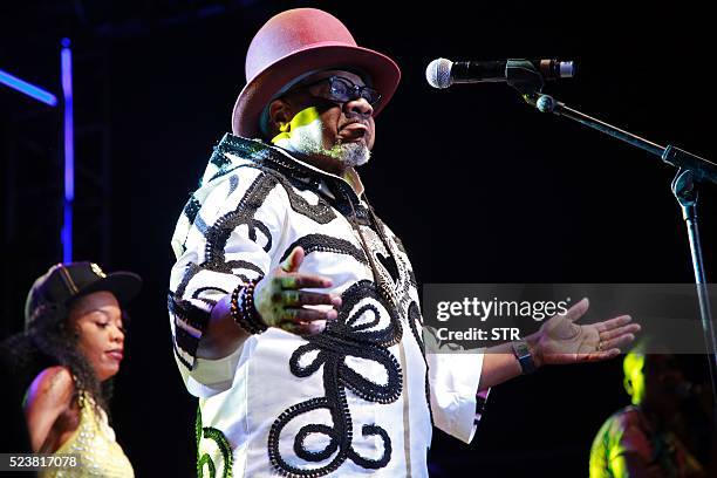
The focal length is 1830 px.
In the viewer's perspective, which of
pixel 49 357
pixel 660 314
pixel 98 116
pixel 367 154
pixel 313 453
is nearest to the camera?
pixel 313 453

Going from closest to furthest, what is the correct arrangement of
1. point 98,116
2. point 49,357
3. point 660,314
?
point 49,357 < point 660,314 < point 98,116

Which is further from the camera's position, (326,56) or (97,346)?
(97,346)

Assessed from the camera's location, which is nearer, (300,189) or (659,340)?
(300,189)

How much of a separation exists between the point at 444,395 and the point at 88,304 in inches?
160

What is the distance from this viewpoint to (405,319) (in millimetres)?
5645

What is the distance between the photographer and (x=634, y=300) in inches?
505

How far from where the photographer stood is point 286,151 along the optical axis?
5852 millimetres

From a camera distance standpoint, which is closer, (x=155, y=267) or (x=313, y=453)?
(x=313, y=453)

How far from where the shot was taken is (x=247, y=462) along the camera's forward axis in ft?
16.2

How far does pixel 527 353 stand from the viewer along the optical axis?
6.34 meters

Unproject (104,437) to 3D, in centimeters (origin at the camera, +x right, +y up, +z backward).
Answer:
(-130, -101, -933)

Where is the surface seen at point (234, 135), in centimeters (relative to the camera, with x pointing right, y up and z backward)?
(-41, 34, -606)

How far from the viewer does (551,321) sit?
6.31m

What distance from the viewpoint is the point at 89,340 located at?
9719 mm

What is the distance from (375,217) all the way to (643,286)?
24.4 ft

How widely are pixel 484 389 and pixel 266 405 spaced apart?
159cm

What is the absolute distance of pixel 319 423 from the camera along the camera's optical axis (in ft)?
16.3

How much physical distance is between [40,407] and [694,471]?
4.41 meters

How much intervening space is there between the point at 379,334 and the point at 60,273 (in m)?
4.88

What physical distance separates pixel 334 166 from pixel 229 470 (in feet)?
4.50

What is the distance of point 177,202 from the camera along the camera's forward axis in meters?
13.7

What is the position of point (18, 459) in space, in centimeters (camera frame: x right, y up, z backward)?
(-76, -49, -407)
